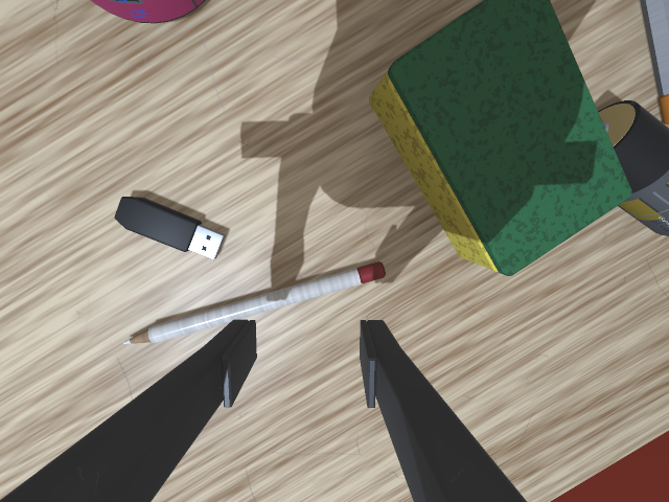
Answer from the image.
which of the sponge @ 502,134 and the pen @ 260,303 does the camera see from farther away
I'd go with the pen.
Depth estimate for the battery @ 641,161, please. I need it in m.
That's 0.129 m.
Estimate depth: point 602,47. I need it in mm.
About 151 mm.
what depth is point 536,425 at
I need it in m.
0.185 m from the camera.
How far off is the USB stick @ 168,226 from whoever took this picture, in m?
Approximately 0.139 m.
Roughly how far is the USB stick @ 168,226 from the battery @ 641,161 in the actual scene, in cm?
I'd say 19.6 cm.
